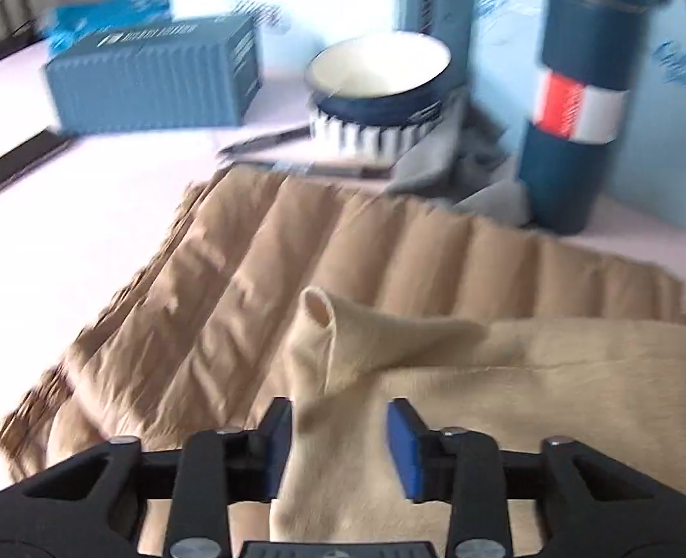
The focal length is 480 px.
How far back from the lens is point (41, 144)? Round it.
44 centimeters.
How far back from the lens is point (382, 20)? Round it.
41 centimeters.
How far back from the lens is point (534, 271)? Round it.
23 centimeters.
How far back from the lens is point (265, 533)? Round it.
17 centimeters.
